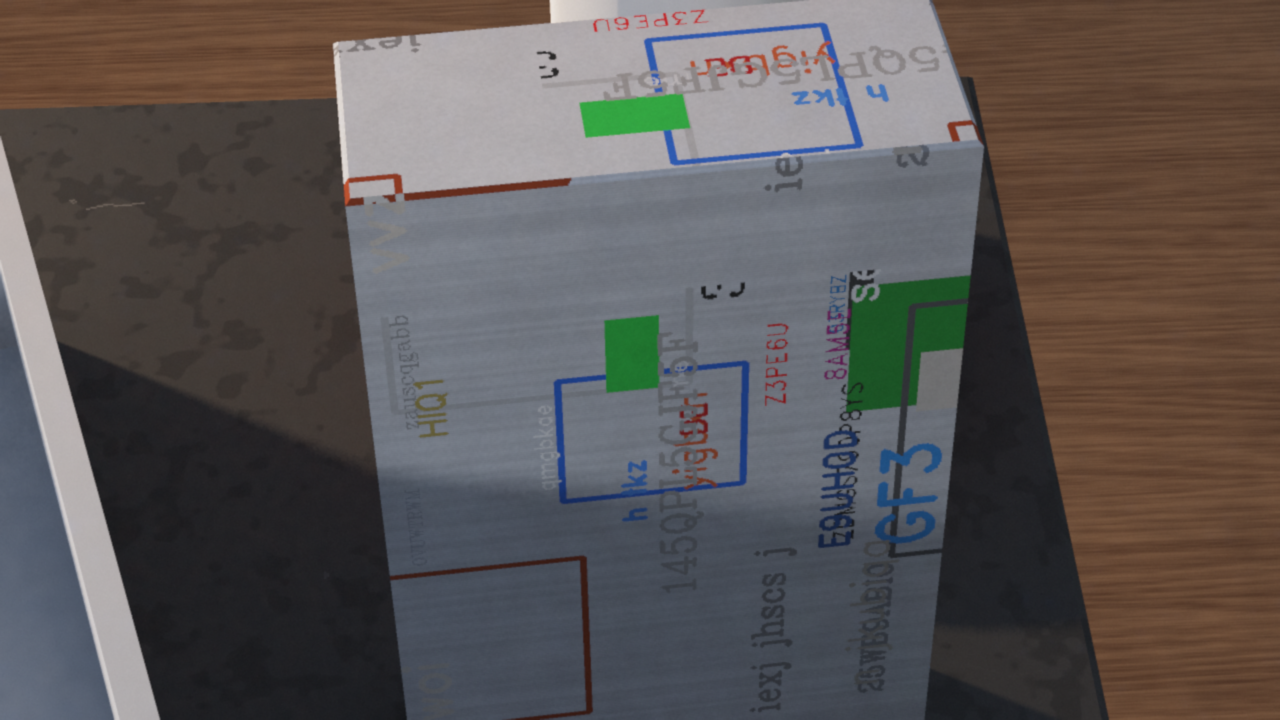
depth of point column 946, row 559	54.8 centimeters.
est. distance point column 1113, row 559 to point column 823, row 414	115.8 centimeters.
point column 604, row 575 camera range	44.5 centimeters.
